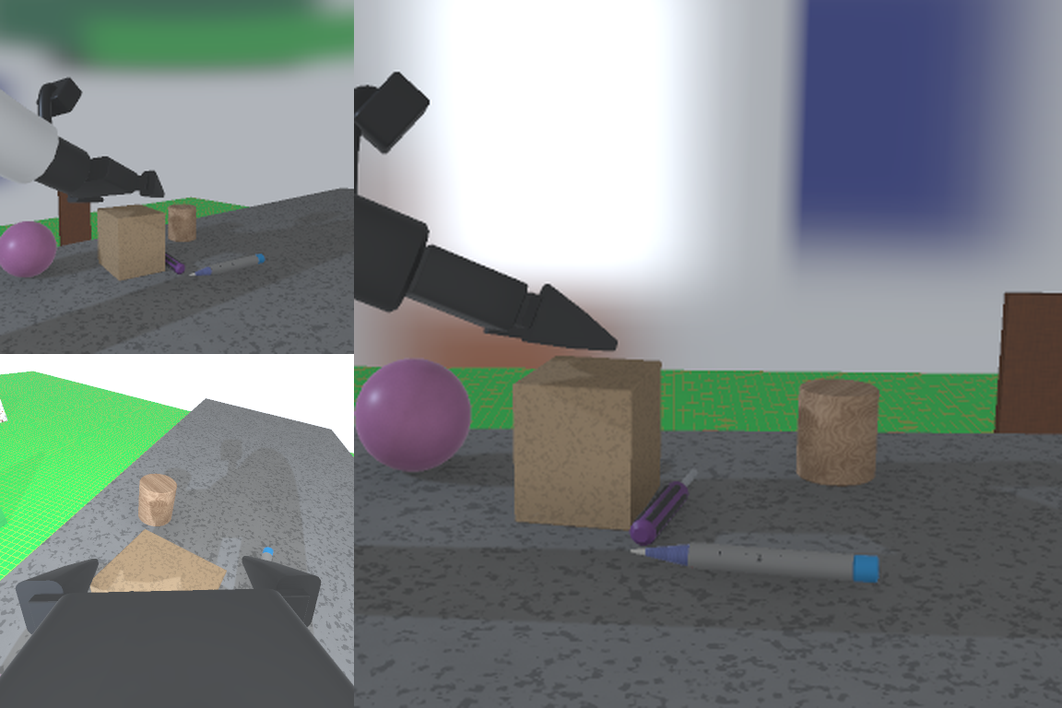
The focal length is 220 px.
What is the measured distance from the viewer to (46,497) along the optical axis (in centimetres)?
173.0

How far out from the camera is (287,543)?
1.090 ft

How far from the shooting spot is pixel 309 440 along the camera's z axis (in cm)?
75.4

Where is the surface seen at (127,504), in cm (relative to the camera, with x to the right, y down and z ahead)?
(-7.7, -4.2, 34.1)

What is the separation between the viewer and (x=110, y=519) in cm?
31.1

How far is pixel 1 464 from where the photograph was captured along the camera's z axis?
1.97 m

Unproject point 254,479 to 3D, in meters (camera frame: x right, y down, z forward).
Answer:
(0.171, -0.114, 0.474)

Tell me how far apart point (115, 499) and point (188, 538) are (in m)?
0.14

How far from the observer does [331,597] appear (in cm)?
27.0

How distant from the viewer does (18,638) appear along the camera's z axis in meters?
0.19

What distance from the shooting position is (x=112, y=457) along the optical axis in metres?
2.38

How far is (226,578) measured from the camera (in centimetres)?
26.6

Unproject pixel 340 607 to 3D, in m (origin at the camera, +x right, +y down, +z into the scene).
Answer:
(0.196, 0.092, 0.261)

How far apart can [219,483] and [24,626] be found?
0.37 metres
